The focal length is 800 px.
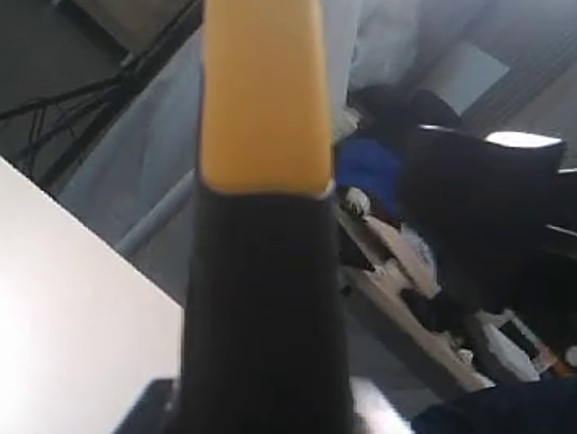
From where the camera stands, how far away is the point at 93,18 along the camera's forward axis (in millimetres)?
3519

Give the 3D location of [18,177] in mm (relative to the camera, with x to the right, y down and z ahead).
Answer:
(-264, -39, 777)

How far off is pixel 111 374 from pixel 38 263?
0.120 metres

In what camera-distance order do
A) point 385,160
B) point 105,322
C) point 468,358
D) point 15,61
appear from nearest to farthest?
point 105,322 → point 468,358 → point 385,160 → point 15,61

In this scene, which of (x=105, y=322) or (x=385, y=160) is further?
(x=385, y=160)

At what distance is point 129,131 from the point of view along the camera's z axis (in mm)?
2112

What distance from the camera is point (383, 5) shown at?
351.0 centimetres

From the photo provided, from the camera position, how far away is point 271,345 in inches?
3.34

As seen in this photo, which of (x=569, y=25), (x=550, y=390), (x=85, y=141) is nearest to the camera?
(x=550, y=390)

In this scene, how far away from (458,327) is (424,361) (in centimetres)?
10.4

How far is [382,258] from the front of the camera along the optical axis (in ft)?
5.468

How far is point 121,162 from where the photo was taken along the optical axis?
2.135 metres

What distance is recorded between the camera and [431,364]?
5.272 ft

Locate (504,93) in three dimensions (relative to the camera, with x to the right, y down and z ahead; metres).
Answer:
(0.882, -0.504, 3.334)

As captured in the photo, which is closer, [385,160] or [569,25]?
[385,160]

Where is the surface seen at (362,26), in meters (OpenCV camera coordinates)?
(0.323, -0.830, 3.529)

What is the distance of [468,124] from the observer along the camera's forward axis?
336.4 cm

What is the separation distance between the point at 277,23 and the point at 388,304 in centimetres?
150.2

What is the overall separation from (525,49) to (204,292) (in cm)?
349.5

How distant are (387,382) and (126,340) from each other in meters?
1.447

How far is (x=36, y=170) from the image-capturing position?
2210mm

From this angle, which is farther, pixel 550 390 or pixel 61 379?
pixel 550 390

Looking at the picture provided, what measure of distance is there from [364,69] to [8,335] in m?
3.134
